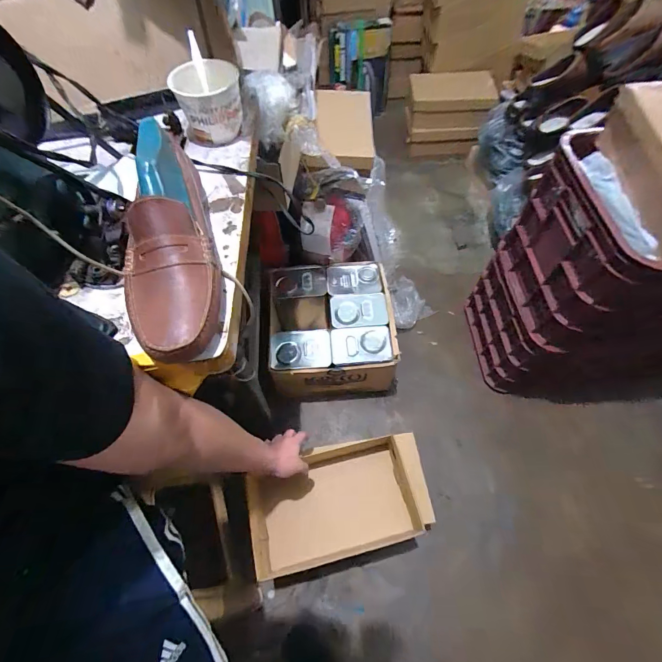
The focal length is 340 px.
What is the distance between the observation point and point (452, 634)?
808mm

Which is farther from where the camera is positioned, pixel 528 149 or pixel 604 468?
pixel 528 149

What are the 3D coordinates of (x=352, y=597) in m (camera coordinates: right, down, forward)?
(0.052, 0.640, 0.810)

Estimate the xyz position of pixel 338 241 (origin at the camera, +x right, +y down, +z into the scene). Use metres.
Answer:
(0.022, -0.245, 0.930)

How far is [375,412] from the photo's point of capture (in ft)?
3.391

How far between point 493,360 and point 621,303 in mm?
431

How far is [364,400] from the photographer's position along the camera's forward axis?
41.58 inches

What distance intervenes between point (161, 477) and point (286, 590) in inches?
18.58

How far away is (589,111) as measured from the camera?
3.355 feet

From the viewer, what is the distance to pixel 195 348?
1.039 feet

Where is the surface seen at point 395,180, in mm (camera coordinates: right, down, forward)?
(309, -716, 1610)

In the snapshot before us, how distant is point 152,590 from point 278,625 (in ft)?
2.023

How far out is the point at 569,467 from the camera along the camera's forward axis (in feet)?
2.884

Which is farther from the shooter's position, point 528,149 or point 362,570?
point 528,149

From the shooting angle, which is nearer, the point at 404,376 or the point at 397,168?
the point at 404,376

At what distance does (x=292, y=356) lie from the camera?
0.881 metres

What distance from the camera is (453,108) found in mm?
1493

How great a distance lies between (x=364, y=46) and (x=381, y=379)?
148.3cm

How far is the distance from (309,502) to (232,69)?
0.863 m

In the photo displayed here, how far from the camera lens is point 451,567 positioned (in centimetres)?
88.0

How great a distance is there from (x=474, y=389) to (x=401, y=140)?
122.1cm

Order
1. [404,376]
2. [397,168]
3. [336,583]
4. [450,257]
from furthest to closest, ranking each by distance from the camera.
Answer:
1. [397,168]
2. [450,257]
3. [404,376]
4. [336,583]

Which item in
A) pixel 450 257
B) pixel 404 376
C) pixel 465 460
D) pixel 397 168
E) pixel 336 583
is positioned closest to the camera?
pixel 336 583
